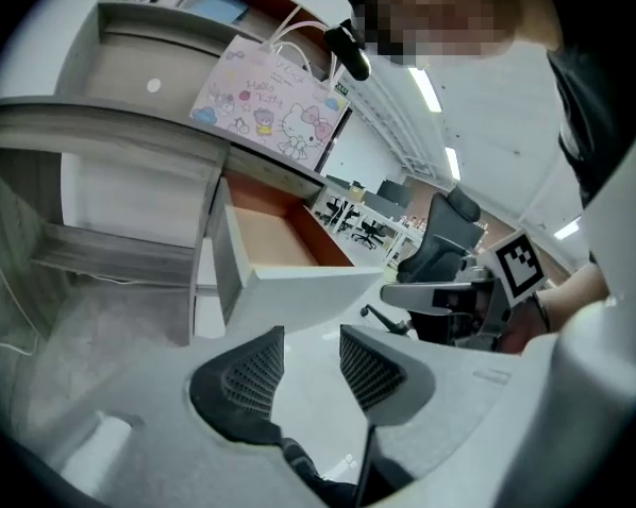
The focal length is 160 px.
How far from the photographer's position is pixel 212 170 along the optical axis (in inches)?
8.35

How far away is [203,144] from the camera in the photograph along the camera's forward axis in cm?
18.0

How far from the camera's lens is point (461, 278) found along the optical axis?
0.166 m

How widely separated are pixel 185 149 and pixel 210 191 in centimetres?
7.9

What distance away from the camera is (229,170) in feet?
0.806

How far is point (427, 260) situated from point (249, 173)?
1059 mm

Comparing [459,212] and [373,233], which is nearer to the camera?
[459,212]

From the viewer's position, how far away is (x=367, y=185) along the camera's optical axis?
415.5cm

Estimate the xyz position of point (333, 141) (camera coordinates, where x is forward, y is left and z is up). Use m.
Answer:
(3.131, -0.350, 2.516)

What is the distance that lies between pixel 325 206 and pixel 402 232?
2.191 metres

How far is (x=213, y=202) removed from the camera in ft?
0.793

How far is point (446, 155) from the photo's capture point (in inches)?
109.84

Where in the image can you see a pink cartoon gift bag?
(271, 95)

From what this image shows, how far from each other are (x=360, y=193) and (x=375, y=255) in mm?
1378

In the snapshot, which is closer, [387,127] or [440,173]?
[387,127]

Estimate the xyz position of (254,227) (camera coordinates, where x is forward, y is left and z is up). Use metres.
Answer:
(0.297, 0.123, 0.051)

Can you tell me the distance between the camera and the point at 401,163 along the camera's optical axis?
13.818ft

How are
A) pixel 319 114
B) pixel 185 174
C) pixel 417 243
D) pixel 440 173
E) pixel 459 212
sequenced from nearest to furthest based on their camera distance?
pixel 185 174
pixel 319 114
pixel 459 212
pixel 417 243
pixel 440 173
